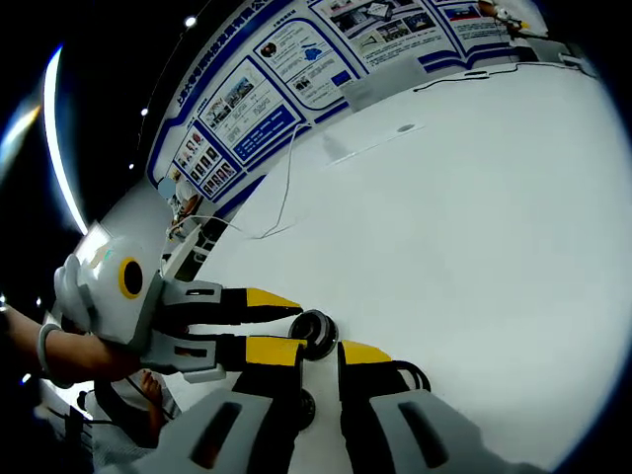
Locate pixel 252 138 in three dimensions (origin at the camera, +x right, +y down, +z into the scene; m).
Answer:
(-0.857, -1.342, 2.310)

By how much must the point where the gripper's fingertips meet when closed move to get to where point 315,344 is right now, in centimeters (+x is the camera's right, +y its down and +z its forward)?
(-0.8, 1.7, 2.7)

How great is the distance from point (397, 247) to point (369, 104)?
965 mm

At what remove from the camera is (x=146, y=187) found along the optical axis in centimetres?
339.4

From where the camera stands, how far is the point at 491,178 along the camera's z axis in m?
0.161

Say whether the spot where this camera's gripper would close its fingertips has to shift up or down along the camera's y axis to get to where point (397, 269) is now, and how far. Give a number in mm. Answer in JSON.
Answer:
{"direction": "up", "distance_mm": 40}

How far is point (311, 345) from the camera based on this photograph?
15.3cm

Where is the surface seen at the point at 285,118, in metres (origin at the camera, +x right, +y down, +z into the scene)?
(-0.382, -1.422, 2.018)

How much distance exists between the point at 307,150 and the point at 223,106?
7.068 feet

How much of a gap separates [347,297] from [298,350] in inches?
4.10

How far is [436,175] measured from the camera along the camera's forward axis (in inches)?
8.77

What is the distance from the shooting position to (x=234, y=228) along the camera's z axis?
0.668 metres

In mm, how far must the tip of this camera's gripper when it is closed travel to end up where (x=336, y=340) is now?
42

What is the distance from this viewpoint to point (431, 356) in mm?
109

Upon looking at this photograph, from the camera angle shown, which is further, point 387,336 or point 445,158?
point 445,158

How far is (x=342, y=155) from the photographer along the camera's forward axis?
1.498 feet

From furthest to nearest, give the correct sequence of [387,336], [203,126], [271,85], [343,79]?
[203,126] → [271,85] → [343,79] → [387,336]

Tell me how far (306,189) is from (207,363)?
0.417 meters

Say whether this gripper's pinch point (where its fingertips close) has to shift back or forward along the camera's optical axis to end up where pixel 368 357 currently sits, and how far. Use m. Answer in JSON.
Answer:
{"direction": "back", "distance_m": 0.043}

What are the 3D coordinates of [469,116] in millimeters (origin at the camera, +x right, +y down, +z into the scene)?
(284, -244, 263)

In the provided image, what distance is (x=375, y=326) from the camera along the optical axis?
6.01 inches

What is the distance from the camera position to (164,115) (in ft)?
7.129

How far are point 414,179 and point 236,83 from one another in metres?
2.563

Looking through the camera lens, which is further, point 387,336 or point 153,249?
point 153,249

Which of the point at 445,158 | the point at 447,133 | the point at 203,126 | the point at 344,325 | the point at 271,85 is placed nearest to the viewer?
the point at 344,325

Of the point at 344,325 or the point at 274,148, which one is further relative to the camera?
the point at 274,148

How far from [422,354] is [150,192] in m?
5.275
